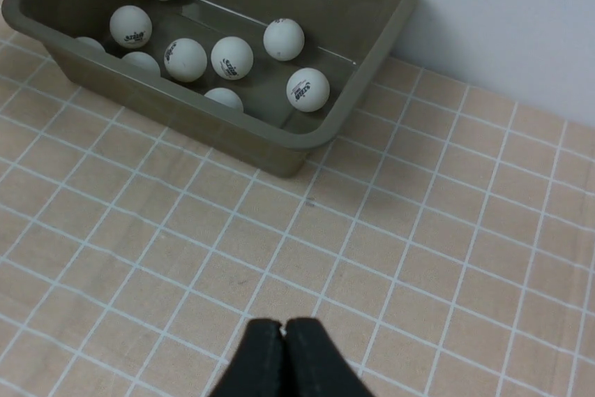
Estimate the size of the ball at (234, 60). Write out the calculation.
Physical size ≈ 4.0 cm
Edge pixels: (216, 43), (247, 73)
Size in the image = √((247 - 216)² + (73 - 43)²) = 43 px
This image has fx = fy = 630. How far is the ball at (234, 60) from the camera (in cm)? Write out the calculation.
Depth = focal length · physical size / size in the image = 630 · 4.0 / 43 = 58.6 cm
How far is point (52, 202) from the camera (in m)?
0.530
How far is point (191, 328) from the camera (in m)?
0.475
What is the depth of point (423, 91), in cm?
61.9
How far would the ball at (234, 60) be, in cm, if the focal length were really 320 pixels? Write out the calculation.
Depth = focal length · physical size / size in the image = 320 · 4.0 / 43 = 29.8 cm
